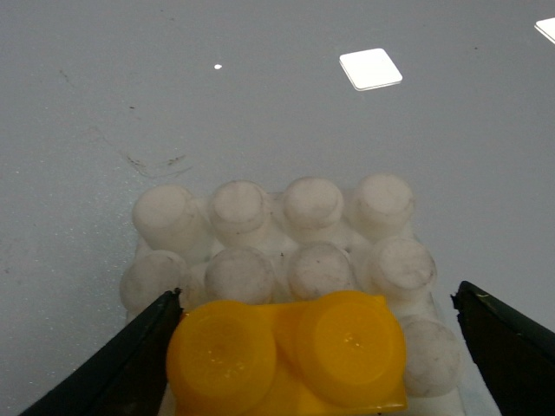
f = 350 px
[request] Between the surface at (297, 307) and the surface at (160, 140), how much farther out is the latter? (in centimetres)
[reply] 11.2cm
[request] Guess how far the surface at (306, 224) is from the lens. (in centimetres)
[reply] 13.4cm
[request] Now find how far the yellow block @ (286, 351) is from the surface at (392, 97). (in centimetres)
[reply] 18.6cm
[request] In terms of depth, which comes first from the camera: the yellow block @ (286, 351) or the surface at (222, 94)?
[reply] the yellow block @ (286, 351)
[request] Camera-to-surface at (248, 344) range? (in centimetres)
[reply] 7.5cm
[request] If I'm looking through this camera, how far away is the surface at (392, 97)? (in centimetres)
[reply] 21.8cm
